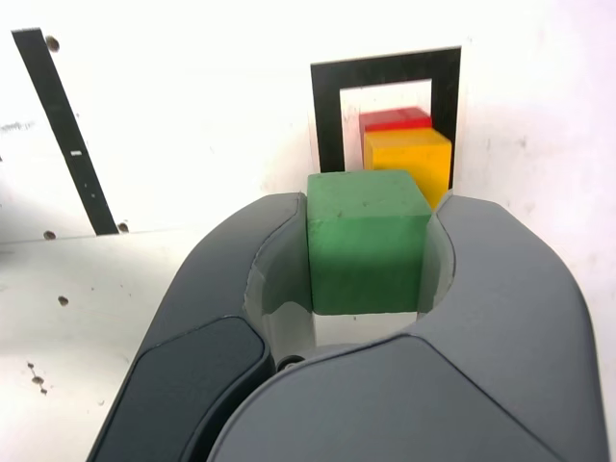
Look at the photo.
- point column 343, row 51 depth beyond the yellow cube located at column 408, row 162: 0.050 m
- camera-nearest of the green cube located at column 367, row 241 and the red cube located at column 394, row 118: the green cube
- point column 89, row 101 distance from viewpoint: 0.260 m
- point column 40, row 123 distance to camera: 0.268 m
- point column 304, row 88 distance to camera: 0.254 m
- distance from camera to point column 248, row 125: 0.266 m
